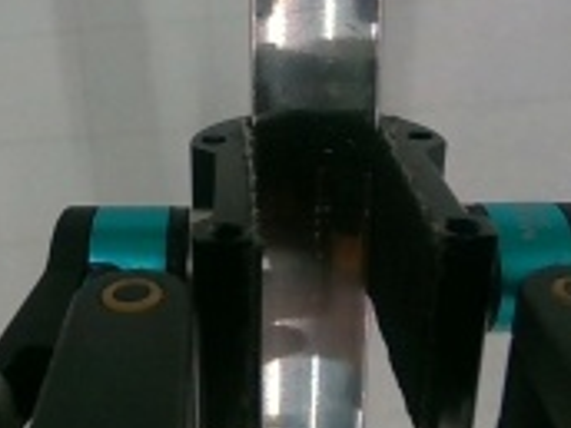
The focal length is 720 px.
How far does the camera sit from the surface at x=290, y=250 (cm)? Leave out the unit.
9.7

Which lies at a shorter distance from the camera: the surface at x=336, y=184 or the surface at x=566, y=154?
surface at x=336, y=184

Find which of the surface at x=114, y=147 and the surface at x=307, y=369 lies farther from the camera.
surface at x=114, y=147

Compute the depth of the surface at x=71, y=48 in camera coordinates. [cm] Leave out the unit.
12.9

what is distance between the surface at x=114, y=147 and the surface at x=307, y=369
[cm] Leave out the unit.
5.8

